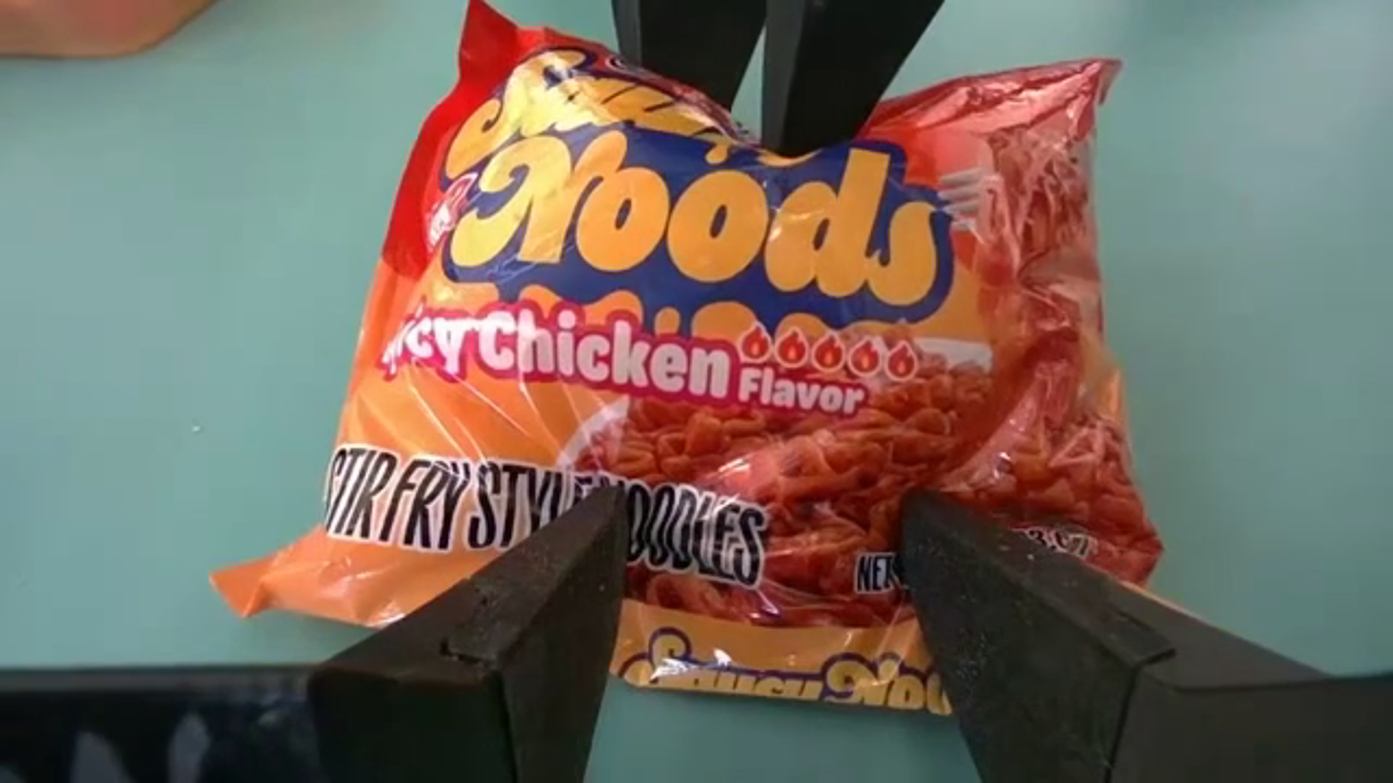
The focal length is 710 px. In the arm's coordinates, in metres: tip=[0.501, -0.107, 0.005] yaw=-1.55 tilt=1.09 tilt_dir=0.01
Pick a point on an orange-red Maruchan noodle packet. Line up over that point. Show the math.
Orange-red Maruchan noodle packet: at (741, 373)
Going straight down, the gripper lands at: (767, 521)
Error right in the image ≈ -0.005 m
Error up in the image ≈ 0.010 m
Image right, in the arm's axes = (cos(yaw), sin(yaw)) = (cos(-1.55), sin(-1.55)) = (0.021, -1.000)
Image up, in the arm's axes = (-sin(yaw), cos(yaw)) = (1.000, 0.021)
Move = error right × image right + error up × image up = -0.005 × (0.021, -1.000) + 0.010 × (1.000, 0.021) = (0.010, 0.005) m
New position = tip + move = (0.501, -0.107) + (0.010, 0.005) = (0.511, -0.102) m
Distance to move = √(0.010² + 0.005²) = 0.011 m
Already lined up (within 0.02 m)? 0.011 < 0.02, so yes
